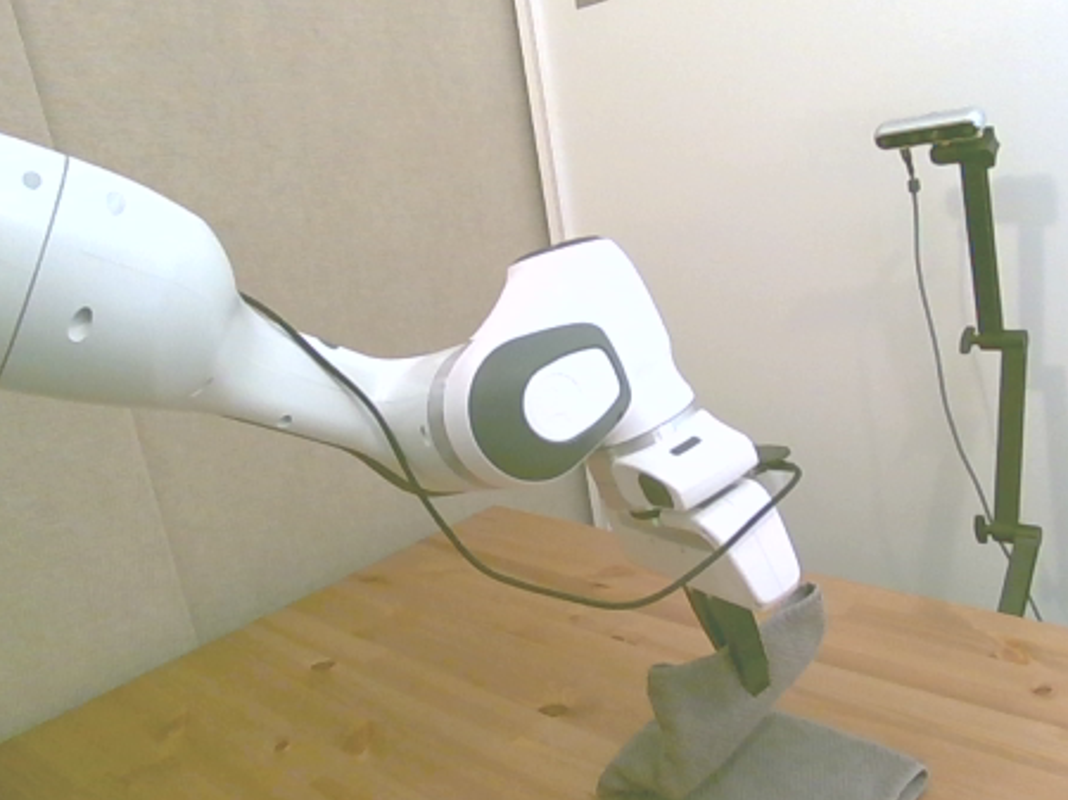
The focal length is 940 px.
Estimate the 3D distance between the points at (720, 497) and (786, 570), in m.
0.06
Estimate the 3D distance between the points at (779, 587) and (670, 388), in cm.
14.4
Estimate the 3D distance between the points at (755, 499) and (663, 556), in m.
0.12
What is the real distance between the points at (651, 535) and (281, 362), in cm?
28.0
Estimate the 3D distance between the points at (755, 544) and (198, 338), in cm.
32.9
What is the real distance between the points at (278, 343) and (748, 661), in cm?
38.4
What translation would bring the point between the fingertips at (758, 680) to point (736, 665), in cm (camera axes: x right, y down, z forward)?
-1.7, -1.3, -1.0
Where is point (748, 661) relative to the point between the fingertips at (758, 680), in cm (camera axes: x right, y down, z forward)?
-0.9, -1.9, -1.7
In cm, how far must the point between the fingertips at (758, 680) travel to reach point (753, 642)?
3.8
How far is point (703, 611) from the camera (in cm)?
68.5
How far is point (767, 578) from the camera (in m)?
0.57
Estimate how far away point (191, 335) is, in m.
0.43
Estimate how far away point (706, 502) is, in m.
0.58
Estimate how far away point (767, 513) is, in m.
0.58
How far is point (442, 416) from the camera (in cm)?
55.0
